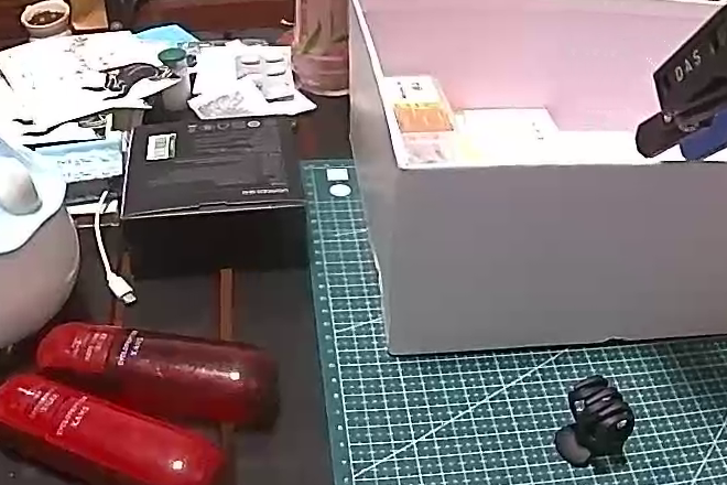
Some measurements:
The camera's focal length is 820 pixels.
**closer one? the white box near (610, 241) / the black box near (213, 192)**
The white box.

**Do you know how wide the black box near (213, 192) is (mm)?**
Approximately 101 mm.

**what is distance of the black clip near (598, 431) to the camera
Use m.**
Approximately 0.346 m.

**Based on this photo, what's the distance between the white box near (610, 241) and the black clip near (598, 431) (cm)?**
Approximately 9.0 cm.

